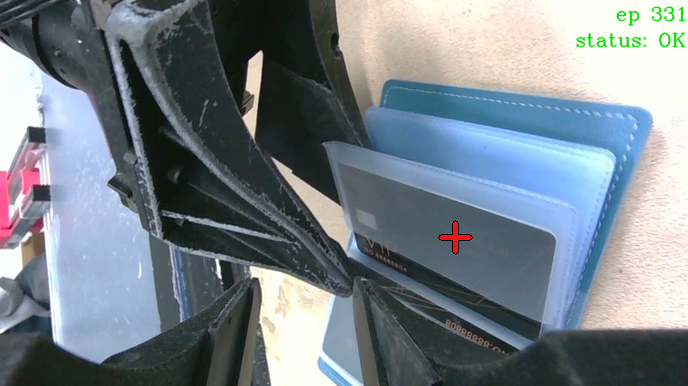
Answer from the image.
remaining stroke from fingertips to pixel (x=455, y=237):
0.8 cm.
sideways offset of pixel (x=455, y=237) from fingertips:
5.2 cm to the right.
